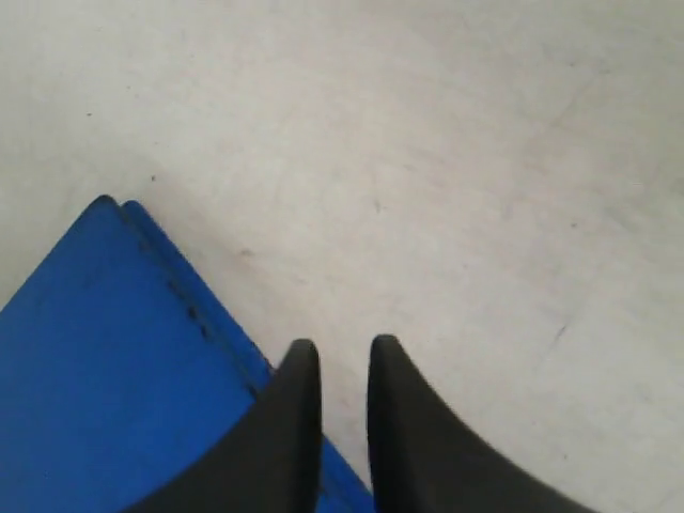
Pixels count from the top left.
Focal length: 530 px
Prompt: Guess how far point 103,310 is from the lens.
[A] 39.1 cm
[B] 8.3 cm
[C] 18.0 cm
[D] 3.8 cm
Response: [C]

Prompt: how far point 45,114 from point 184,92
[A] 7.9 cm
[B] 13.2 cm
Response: [A]

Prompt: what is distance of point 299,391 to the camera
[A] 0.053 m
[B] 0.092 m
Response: [B]

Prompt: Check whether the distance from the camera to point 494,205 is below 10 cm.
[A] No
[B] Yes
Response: [A]

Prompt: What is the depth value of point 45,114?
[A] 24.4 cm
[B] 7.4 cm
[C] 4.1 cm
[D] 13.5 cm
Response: [A]

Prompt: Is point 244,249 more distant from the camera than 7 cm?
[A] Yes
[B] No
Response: [A]

